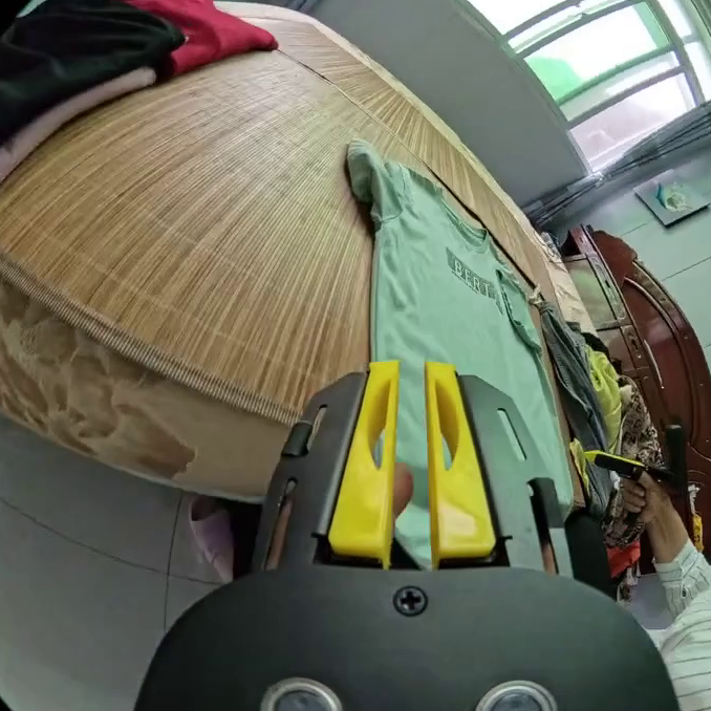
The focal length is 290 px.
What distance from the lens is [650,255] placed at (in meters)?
1.240

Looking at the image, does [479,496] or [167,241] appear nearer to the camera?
[479,496]

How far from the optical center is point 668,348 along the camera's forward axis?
96.6 cm

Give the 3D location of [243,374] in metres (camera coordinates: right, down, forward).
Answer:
(-0.080, 0.013, 0.205)

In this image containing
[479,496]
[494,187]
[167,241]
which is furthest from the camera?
[494,187]

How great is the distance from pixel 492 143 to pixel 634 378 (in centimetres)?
182.4

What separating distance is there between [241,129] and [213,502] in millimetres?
657

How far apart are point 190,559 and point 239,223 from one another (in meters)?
0.646

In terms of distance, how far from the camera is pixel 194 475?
0.233 metres

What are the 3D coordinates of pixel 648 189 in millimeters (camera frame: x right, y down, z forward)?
(2136, -1353, 1299)

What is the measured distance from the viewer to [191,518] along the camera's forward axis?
53.2 cm

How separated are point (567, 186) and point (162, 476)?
2804mm

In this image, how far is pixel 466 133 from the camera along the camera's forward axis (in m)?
1.644

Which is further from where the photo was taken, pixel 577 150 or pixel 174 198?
pixel 577 150

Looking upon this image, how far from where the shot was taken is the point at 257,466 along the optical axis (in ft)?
0.768

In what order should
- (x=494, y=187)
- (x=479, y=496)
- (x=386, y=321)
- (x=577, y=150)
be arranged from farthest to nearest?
(x=577, y=150), (x=494, y=187), (x=386, y=321), (x=479, y=496)

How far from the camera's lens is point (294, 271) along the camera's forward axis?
0.272 meters

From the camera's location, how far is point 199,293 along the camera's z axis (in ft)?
0.680

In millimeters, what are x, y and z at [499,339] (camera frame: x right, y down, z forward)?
(270, -34, 513)

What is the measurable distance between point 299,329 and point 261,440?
9.4cm

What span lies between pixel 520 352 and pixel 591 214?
2.258 metres

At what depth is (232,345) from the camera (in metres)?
0.208

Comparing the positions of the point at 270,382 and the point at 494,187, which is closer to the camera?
the point at 270,382
